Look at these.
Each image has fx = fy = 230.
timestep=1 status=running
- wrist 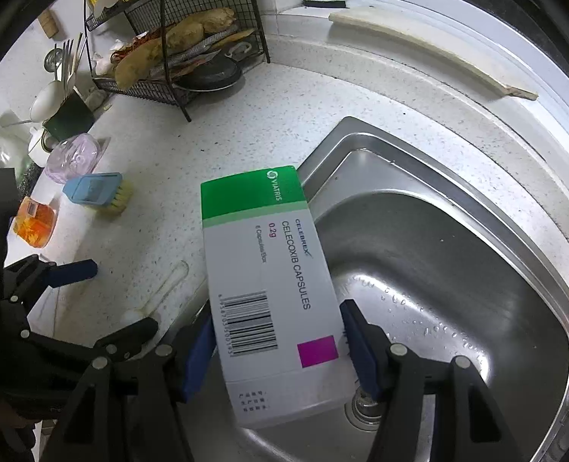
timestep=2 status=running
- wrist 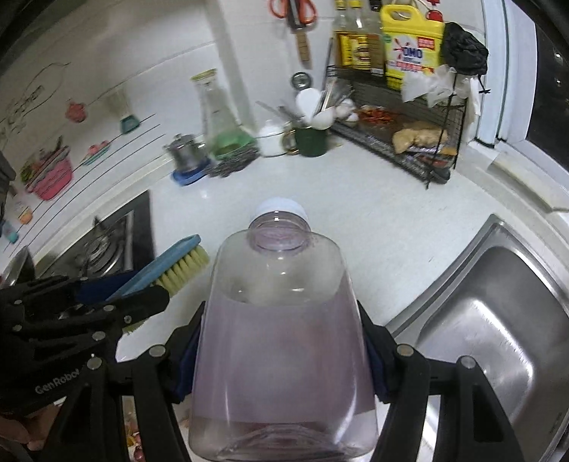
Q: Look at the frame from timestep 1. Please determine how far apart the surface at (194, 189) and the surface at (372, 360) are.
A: 17.9 cm.
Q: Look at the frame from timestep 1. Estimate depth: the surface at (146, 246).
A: 16.7 cm.
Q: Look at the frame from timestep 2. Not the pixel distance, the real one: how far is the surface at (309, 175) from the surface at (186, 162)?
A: 33.1 cm.
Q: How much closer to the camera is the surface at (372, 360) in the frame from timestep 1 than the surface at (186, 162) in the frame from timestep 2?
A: 49.1 cm.
